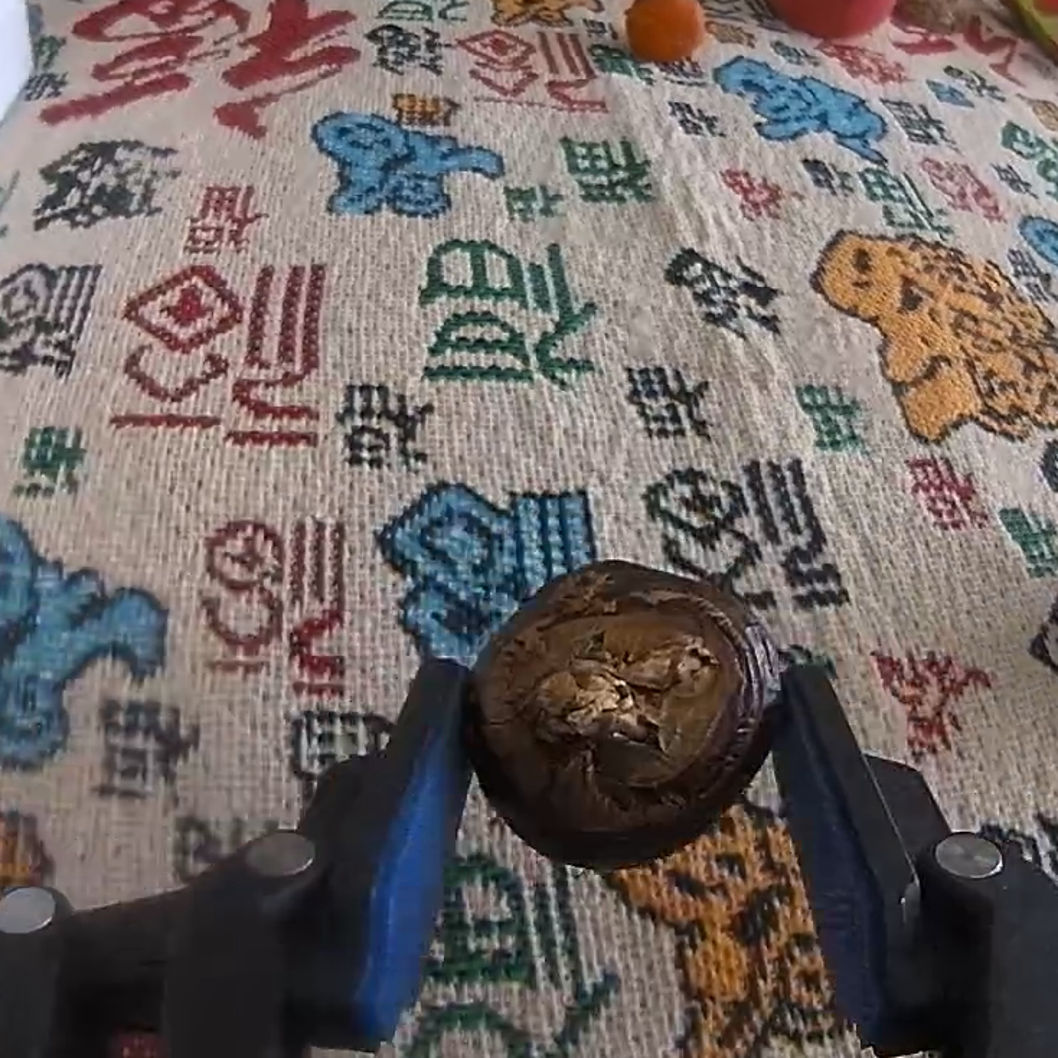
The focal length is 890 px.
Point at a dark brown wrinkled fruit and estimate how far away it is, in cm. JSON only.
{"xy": [624, 696], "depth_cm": 10.0}
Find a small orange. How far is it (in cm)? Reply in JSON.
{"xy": [665, 19], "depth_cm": 31.7}
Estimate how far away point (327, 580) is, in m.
0.166
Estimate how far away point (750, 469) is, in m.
0.205
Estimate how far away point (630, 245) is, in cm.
25.0
